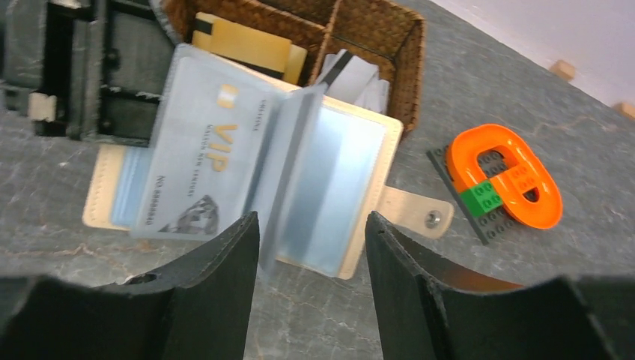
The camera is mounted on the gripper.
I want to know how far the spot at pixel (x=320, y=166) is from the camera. 18.4 centimetres from the camera.
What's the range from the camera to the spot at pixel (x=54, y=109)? 11.7 centimetres or so.
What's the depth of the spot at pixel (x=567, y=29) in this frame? Looks like 52.1 centimetres.
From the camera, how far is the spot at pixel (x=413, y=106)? The spot at pixel (x=413, y=106) sits about 32.9 centimetres away.
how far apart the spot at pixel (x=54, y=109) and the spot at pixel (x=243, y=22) 27.0 centimetres
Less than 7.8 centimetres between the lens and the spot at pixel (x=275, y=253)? no
